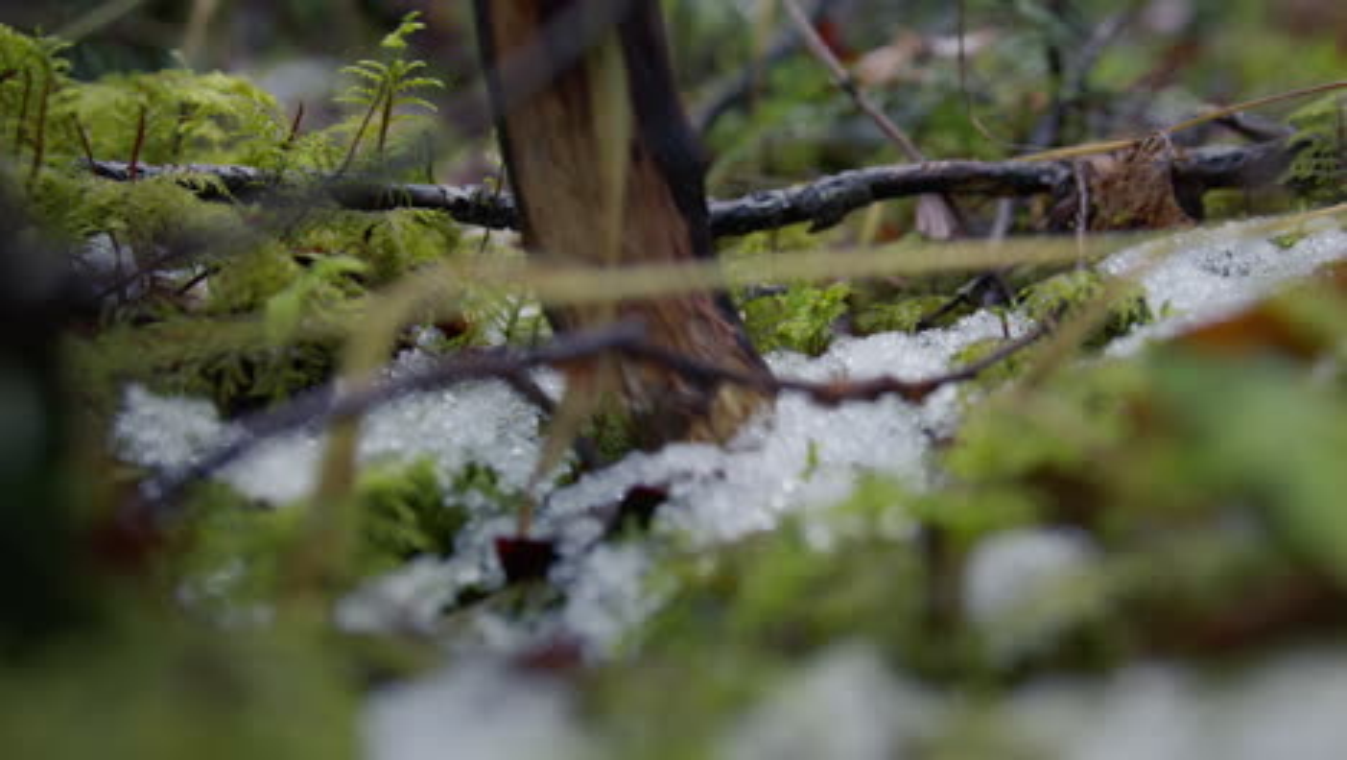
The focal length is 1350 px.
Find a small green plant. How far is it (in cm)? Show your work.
Pixel: (387, 87)
Endpoints: (343, 171), (418, 12)
Apparent size = √((418 - 343)² + (171 - 12)²) = 176 px
Physical size ≈ 4.0 cm
Distance from the camera = focal length × physical size / apparent size = 1350 × 4.0 / 176 = 30.7 cm
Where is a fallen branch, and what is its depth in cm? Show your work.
Pixel: (767, 202)
Endpoints: (102, 177), (1285, 168)
Apparent size = √((1285 - 102)² + (177 - 168)²) = 1183 px
Physical size ≈ 27.4 cm
Distance from the camera = focal length × physical size / apparent size = 1350 × 27.4 / 1183 = 31.3 cm
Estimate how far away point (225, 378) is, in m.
0.244
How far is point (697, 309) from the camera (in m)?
0.232
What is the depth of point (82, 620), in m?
0.162
